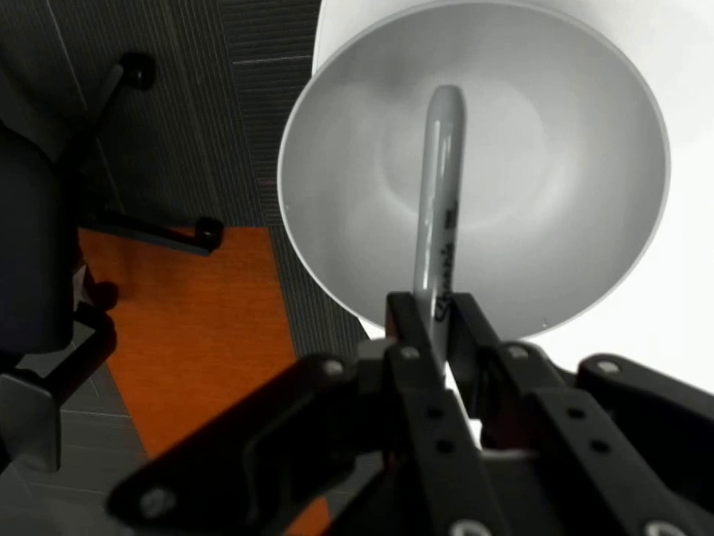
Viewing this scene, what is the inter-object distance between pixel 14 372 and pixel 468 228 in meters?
0.684

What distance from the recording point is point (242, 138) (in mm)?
1081

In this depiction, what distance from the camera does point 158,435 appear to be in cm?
165.3

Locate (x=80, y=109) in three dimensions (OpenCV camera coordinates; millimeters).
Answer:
(-574, -330, 1108)

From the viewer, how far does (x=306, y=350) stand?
4.426 feet

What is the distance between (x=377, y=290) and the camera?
334 millimetres

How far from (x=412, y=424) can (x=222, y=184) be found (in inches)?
43.79

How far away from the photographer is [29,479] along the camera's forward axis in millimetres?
1955

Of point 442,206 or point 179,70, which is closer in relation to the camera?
point 442,206

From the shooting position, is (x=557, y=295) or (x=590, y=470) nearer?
(x=590, y=470)

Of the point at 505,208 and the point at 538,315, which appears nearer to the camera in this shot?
the point at 538,315

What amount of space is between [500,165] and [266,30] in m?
0.774

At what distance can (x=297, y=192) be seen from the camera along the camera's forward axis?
11.79 inches

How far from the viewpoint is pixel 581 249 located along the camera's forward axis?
0.966 ft

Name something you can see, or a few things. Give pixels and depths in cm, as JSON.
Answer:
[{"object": "jointed linkages", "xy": [288, 420], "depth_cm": 10.2}]

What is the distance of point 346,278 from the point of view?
1.081ft

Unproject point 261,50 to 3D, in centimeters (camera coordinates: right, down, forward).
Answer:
(-17.3, -39.2, 98.0)

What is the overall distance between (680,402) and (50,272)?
0.886 meters
